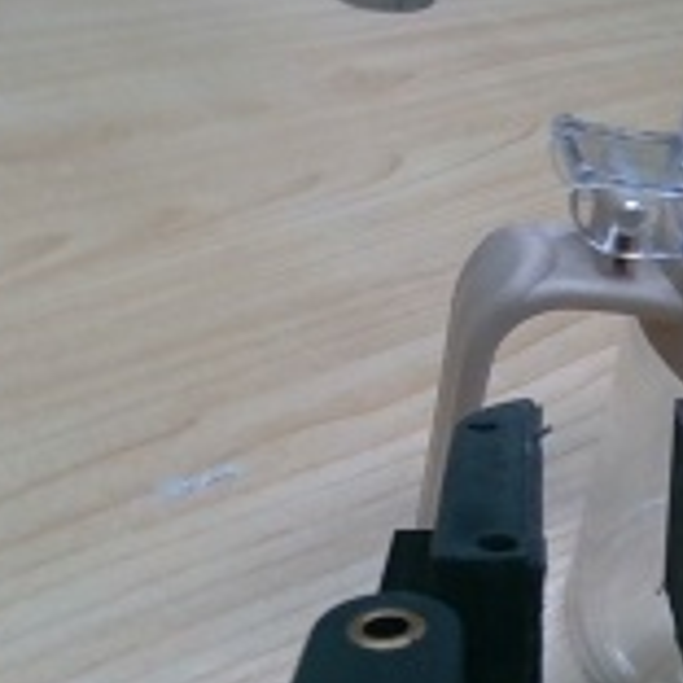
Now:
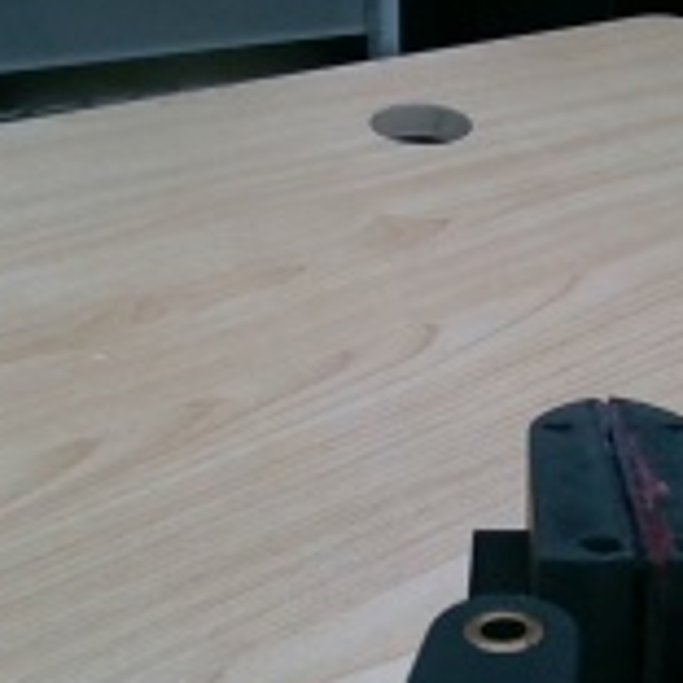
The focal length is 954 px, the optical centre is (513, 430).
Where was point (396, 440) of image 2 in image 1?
[363, 244]
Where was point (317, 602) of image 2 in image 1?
[288, 367]
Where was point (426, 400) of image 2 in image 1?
[392, 214]
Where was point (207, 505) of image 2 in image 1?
[179, 289]
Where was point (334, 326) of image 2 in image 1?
[301, 153]
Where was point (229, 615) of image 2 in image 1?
[203, 375]
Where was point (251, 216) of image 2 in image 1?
[217, 62]
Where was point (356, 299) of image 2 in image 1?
[322, 133]
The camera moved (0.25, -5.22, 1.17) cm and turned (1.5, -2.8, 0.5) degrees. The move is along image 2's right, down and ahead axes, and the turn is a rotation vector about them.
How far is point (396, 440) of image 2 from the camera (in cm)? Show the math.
Same point in image 1: (363, 244)
Lens distortion: small
With the camera's turn undone = (363, 244) rotated by (-1.5, 2.8, -0.5) degrees = (410, 272)
Disparity in y = 272 - 440 = -168 px
Pixels from centre = 272 - 430 = -158 px
Depth = (focal length * move down - pixels from centre * move ahead) / disparity = (954 * (-5.22) - (-158) * 1.17) / (-168) = (-4979.88 - (-184.86)) / (-168) = -4795.02 / (-168) = 28.5 cm
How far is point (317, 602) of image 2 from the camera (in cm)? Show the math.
Same point in image 1: (288, 367)
Lens distortion: small
With the camera's turn undone = (288, 367) rotated by (-1.5, 2.8, -0.5) degrees = (337, 394)
Disparity in y = 394 - 602 = -208 px
Pixels from centre = 394 - 430 = -36 px
Depth = (focal length * move down - pixels from centre * move ahead) / disparity = (954 * (-5.22) - (-36) * 1.17) / (-208) = (-4979.88 - (-42.12)) / (-208) = -4937.76 / (-208) = 23.7 cm
